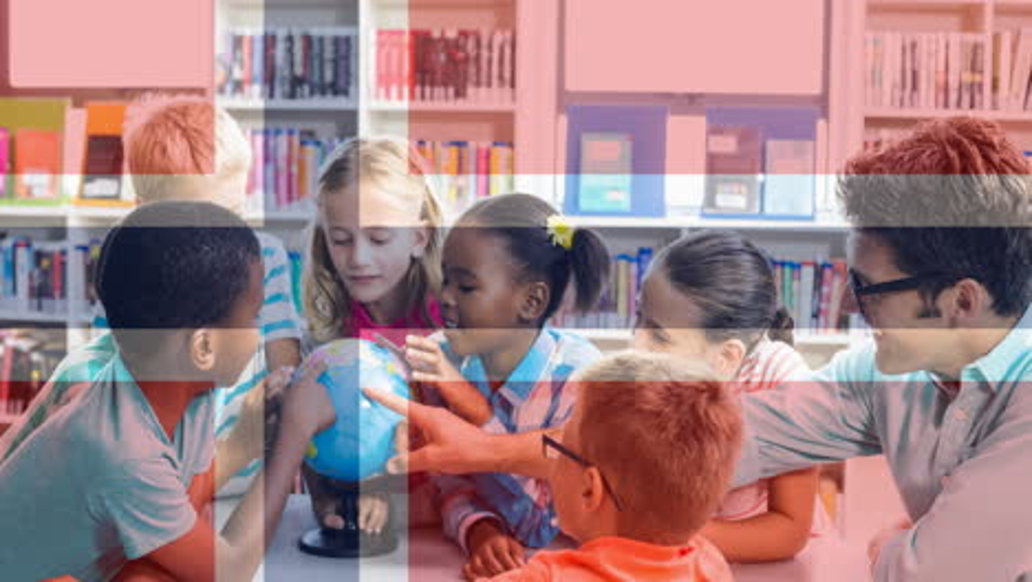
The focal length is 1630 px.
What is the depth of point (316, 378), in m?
2.043
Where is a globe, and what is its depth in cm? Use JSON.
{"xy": [356, 408], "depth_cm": 201.6}
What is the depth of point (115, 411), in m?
1.976
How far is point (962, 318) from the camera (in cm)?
191.9
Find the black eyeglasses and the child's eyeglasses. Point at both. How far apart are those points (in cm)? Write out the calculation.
Black eyeglasses: pixel (891, 285), depth ~ 193.1 cm
Child's eyeglasses: pixel (578, 459), depth ~ 188.0 cm
Offset across the image ~ 42.5 cm
Depth offset = 193.1 - 188.0 = 5.1 cm
Distance = sqrt(offset across the image**2 + depth offset**2) = sqrt(42.5**2 + 5.1**2) = 42.8 cm
